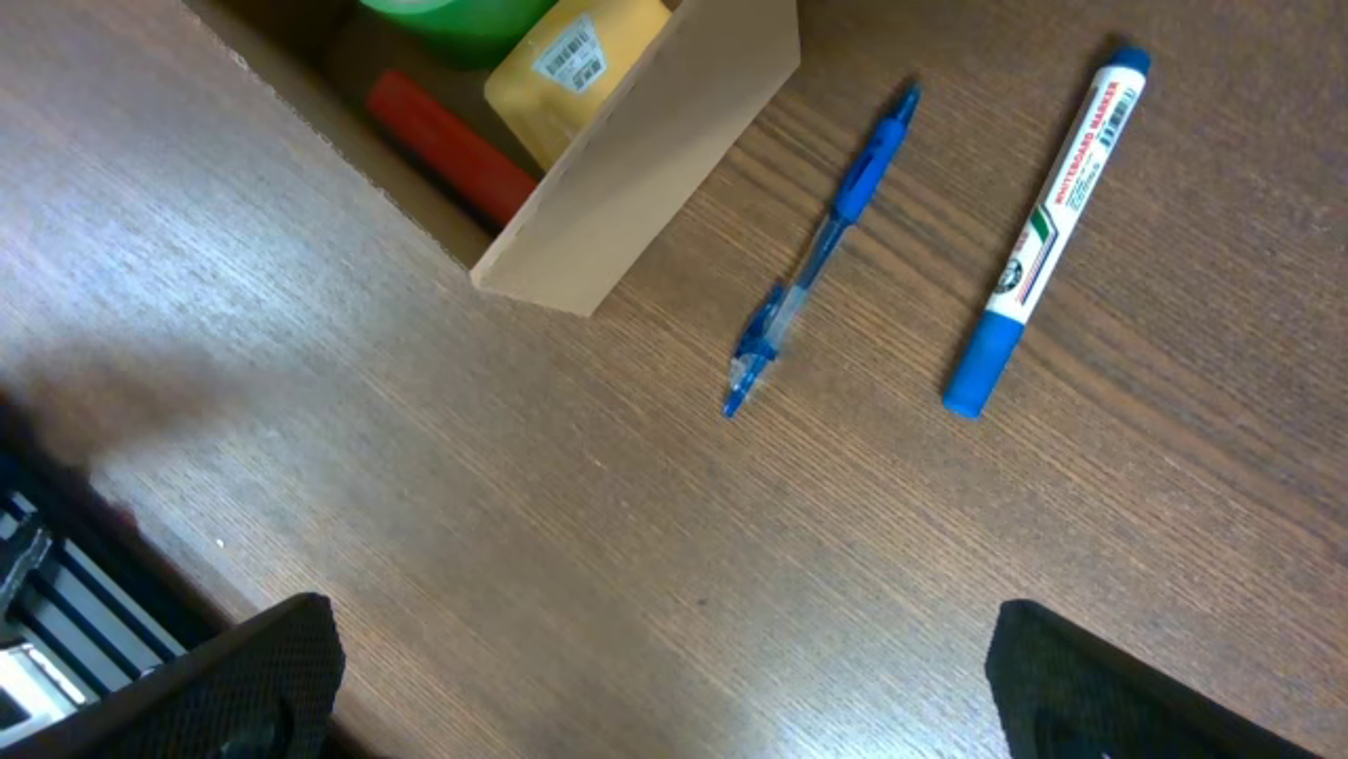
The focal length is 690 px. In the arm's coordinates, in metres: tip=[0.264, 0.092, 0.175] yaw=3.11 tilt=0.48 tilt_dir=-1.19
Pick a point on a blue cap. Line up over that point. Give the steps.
Blue cap: pixel (999, 329)
Going straight down, the gripper lands at: (764, 468)
Gap right in the picture ≈ 0.084 m
Gap up in the picture ≈ 0.054 m
Picture right, in the arm's axes = (cos(yaw), sin(yaw)) = (cos(3.11), sin(3.11)) = (-1.000, 0.032)
Picture up, in the arm's axes = (-sin(yaw), cos(yaw)) = (-0.032, -1.000)
Move = gap right × picture right + gap up × picture up = 0.084 × (-1.000, 0.032) + 0.054 × (-0.032, -1.000) = (-0.086, -0.051) m
Target = tip + move = (0.264, 0.092) + (-0.086, -0.051) = (0.178, 0.041) m
Length of the move = √((-0.086)² + (-0.051)²) = 0.100 m
Lined up to begin with (within 0.02 m)? 0.100 ≥ 0.02, so no
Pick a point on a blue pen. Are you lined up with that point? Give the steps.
Blue pen: pixel (761, 344)
Going straight down, the gripper lands at: (764, 468)
Gap right in the picture ≈ -0.002 m
Gap up in the picture ≈ 0.050 m
Picture right, in the arm's axes = (cos(yaw), sin(yaw)) = (cos(3.11), sin(3.11)) = (-1.000, 0.032)
Picture up, in the arm's axes = (-sin(yaw), cos(yaw)) = (-0.032, -1.000)
Move = gap right × picture right + gap up × picture up = -0.002 × (-1.000, 0.032) + 0.050 × (-0.032, -1.000) = (0.000, -0.050) m
Target = tip + move = (0.264, 0.092) + (0.000, -0.050) = (0.264, 0.042) m
Length of the move = √(0.000² + (-0.050)²) = 0.050 m
Lined up (within 0.02 m)? 0.050 ≥ 0.02, so no
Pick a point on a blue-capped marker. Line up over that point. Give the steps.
Blue-capped marker: pixel (1121, 81)
Going straight down, the gripper lands at: (764, 468)
Gap right in the picture ≈ 0.124 m
Gap up in the picture ≈ 0.140 m
Picture right, in the arm's axes = (cos(yaw), sin(yaw)) = (cos(3.11), sin(3.11)) = (-1.000, 0.032)
Picture up, in the arm's axes = (-sin(yaw), cos(yaw)) = (-0.032, -1.000)
Move = gap right × picture right + gap up × picture up = 0.124 × (-1.000, 0.032) + 0.140 × (-0.032, -1.000) = (-0.128, -0.136) m
Target = tip + move = (0.264, 0.092) + (-0.128, -0.136) = (0.136, -0.044) m
Length of the move = √((-0.128)² + (-0.136)²) = 0.187 m
Lined up to begin with (within 0.02 m)? 0.187 ≥ 0.02, so no
